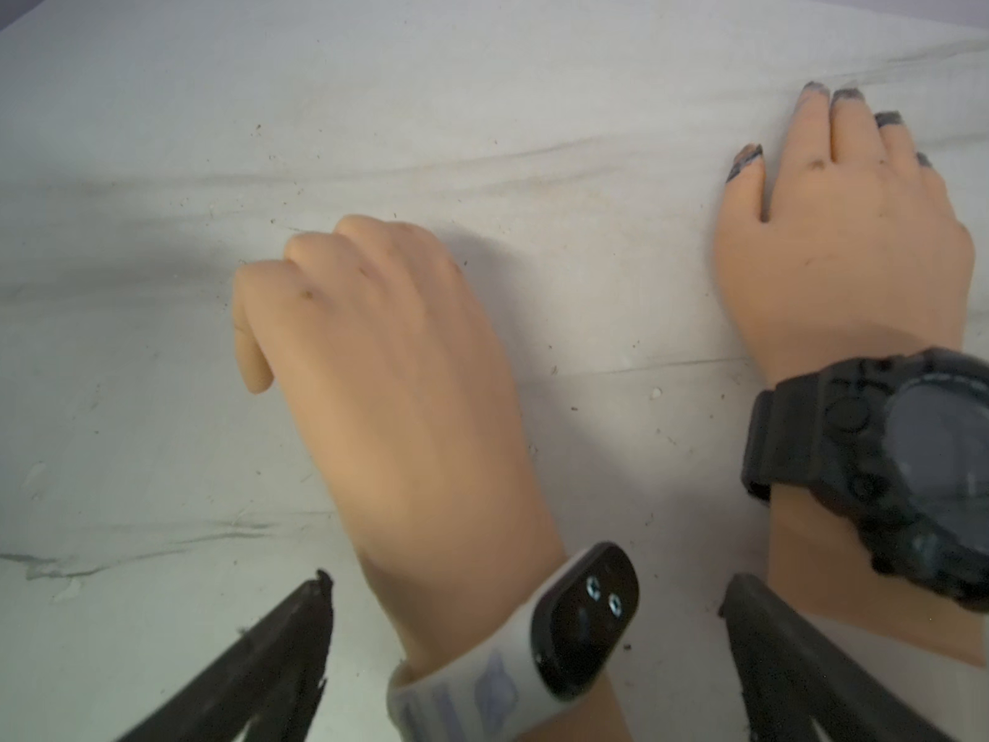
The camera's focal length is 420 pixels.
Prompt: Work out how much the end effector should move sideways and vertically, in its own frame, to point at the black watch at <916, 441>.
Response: right by 8.7 cm, up by 3.2 cm

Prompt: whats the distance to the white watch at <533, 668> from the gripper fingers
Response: 1.3 cm

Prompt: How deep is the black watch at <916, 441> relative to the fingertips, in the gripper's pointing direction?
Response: 1.3 cm

